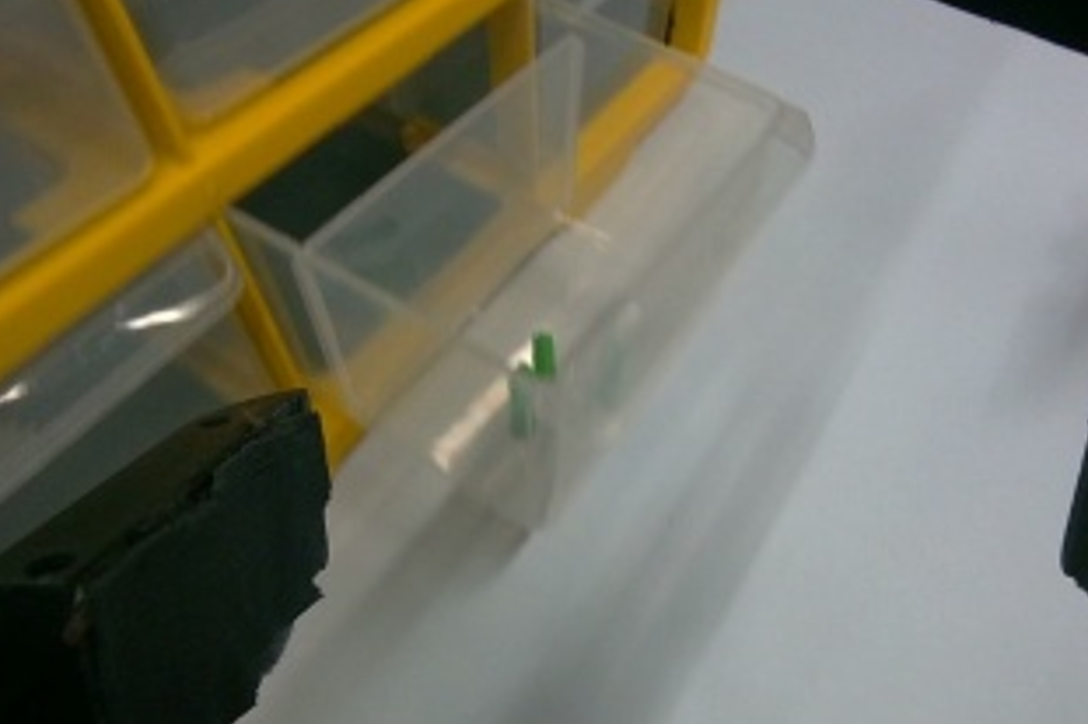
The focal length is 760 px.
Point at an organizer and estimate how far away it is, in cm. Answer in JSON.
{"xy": [547, 236], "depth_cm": 30.1}
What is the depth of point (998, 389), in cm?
29.0
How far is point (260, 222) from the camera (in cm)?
18.2
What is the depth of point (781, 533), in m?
0.25
